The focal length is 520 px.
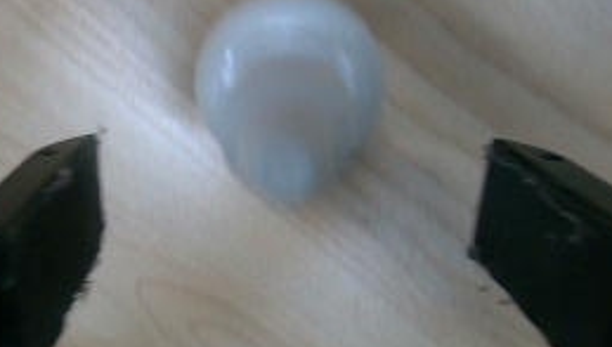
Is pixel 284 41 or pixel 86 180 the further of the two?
pixel 284 41

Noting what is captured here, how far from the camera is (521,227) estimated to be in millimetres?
89

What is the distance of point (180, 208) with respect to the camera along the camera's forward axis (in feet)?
0.48

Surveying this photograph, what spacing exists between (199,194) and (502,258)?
0.08 metres

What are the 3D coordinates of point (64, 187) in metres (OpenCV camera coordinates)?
(-0.039, 0.002, 0.078)

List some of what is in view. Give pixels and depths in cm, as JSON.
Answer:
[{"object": "small white bottle", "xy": [289, 93], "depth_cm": 12.0}]

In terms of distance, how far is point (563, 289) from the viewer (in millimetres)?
80

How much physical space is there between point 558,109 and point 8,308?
13.0 centimetres

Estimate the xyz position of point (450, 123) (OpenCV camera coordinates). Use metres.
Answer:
(0.036, -0.013, 0.138)

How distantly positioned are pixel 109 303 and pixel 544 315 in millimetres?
123

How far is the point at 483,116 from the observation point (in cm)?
13.7

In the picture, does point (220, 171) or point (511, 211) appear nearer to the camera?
point (511, 211)

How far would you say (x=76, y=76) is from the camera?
13.0cm

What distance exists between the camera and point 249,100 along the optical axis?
0.396 ft

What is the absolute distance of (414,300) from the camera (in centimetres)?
15.8

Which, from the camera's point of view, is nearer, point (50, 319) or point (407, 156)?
point (50, 319)

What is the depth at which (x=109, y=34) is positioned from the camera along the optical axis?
0.413ft

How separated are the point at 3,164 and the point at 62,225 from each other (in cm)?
7.8
